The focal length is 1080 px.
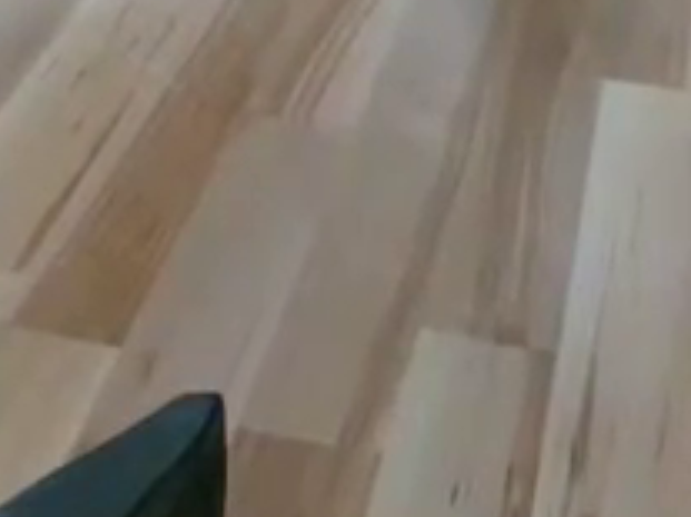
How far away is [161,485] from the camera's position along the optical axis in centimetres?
8.3

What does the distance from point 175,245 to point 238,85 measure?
87 mm

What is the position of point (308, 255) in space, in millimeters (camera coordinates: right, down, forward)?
(-12, -1, 359)

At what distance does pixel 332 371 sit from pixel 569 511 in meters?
0.08

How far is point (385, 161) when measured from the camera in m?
0.39

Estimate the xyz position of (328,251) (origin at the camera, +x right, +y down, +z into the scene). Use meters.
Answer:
(-0.005, -0.002, 0.360)

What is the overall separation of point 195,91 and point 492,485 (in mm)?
201

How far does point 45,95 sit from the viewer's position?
16.53 inches

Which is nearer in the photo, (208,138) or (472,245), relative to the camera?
(472,245)

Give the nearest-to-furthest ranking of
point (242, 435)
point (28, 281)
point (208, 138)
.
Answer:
point (242, 435)
point (28, 281)
point (208, 138)

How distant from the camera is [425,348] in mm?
331

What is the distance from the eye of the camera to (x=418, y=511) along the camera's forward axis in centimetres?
29.3

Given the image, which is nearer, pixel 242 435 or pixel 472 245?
pixel 242 435

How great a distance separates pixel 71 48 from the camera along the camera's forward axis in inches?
17.34

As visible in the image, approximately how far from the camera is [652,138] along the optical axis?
1.300 feet

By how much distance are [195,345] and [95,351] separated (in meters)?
0.03

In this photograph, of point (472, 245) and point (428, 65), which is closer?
point (472, 245)

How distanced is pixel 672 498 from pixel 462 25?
22.8 cm

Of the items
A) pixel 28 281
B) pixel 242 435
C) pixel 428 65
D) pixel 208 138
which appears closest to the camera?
pixel 242 435

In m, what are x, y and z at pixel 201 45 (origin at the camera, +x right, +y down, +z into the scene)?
(-0.057, -0.086, 0.441)

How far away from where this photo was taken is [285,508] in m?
0.29

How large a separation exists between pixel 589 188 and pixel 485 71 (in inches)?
2.93

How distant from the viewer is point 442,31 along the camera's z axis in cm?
44.5
